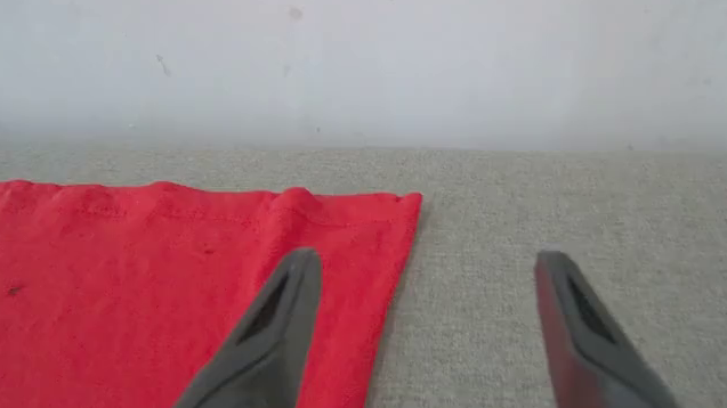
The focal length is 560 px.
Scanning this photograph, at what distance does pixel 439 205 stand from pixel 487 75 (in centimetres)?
16.3

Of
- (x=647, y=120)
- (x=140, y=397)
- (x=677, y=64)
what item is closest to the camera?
(x=140, y=397)

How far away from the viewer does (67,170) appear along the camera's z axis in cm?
39.2

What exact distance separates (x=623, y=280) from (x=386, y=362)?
125 mm

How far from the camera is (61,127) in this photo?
569 mm

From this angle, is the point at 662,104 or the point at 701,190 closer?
the point at 701,190

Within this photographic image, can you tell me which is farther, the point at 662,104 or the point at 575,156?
the point at 662,104

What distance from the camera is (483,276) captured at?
27.9 cm

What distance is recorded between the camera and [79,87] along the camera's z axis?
0.527 metres

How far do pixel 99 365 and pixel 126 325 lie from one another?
0.021 meters

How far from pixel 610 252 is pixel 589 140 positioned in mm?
206

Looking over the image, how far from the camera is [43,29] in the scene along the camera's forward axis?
1.599 feet

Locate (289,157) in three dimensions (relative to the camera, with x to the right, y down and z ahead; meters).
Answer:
(-0.049, -0.031, 0.385)

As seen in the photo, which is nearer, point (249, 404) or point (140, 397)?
point (249, 404)

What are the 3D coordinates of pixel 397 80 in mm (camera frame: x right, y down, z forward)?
(27, -100, 457)

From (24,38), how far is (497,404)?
486mm

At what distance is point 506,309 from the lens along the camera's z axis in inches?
10.32

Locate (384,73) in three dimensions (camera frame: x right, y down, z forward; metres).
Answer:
(0.016, -0.105, 0.456)

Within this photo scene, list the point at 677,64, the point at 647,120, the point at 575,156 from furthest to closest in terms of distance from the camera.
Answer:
1. the point at 647,120
2. the point at 677,64
3. the point at 575,156

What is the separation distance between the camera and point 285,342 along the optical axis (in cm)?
8.9

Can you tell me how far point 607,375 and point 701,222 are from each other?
0.273 meters

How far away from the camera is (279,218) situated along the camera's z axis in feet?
1.033

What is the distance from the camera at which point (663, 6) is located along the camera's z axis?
370mm
